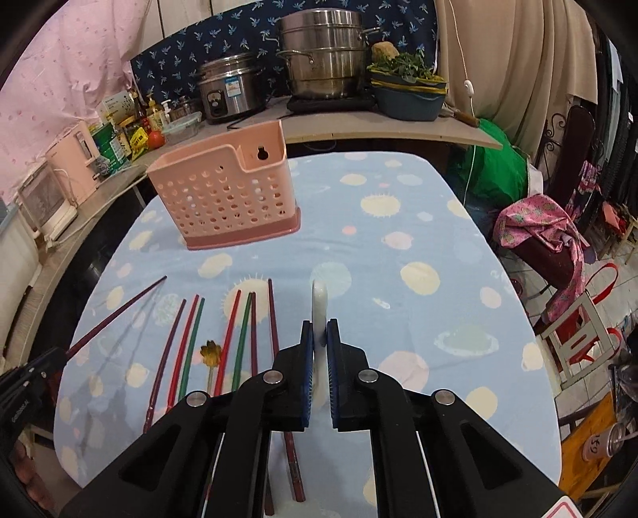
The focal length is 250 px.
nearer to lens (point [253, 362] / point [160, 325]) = point [253, 362]
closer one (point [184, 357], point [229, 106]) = point [184, 357]
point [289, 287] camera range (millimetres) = 281
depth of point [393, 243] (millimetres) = 308
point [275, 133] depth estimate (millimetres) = 287
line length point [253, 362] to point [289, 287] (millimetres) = 96
